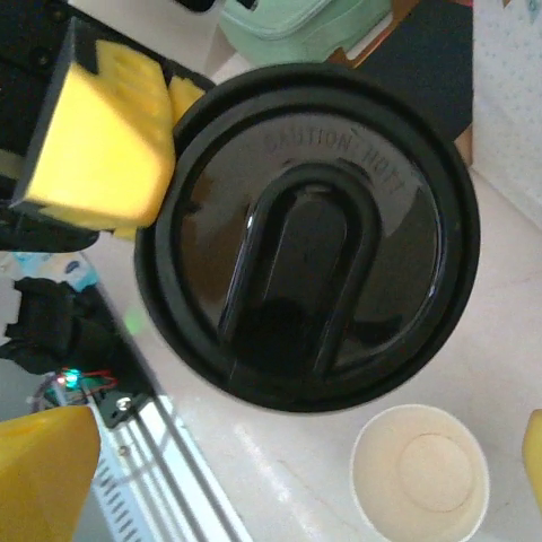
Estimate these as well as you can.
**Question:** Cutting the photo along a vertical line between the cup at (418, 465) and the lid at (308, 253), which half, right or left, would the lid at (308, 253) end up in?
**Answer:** left

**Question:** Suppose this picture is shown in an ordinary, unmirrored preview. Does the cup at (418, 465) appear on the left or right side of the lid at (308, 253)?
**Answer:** right

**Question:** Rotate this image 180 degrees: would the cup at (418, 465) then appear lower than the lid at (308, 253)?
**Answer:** no

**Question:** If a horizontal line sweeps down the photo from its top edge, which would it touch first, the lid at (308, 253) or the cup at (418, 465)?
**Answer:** the lid

